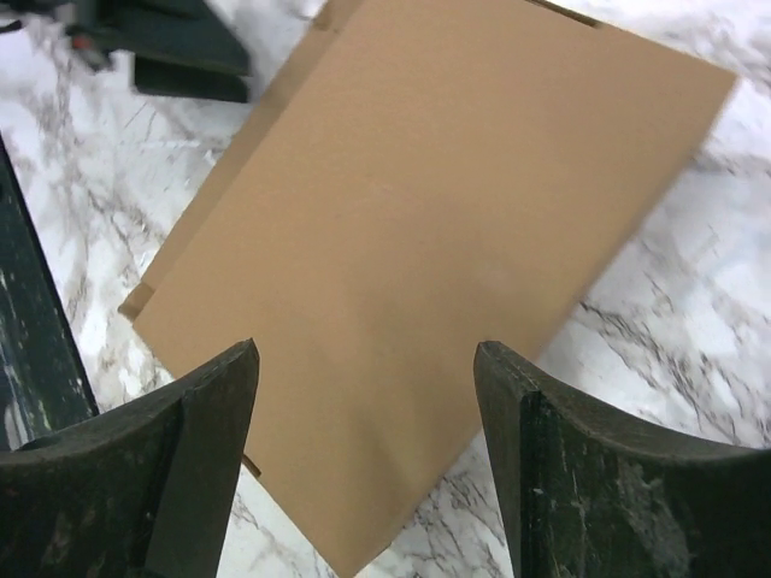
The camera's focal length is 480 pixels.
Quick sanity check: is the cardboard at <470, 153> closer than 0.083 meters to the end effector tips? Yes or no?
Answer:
no
